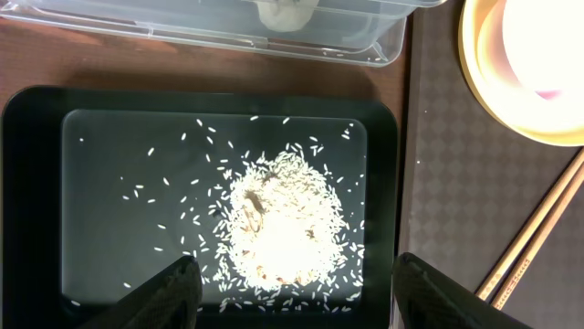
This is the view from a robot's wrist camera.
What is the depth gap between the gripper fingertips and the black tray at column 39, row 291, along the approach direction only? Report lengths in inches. About 3.3 inches.
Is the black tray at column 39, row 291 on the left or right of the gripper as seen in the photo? Left.
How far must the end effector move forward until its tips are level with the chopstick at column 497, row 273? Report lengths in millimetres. About 121 millimetres.
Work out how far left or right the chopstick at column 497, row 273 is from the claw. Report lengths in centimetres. Right 18.0 centimetres.
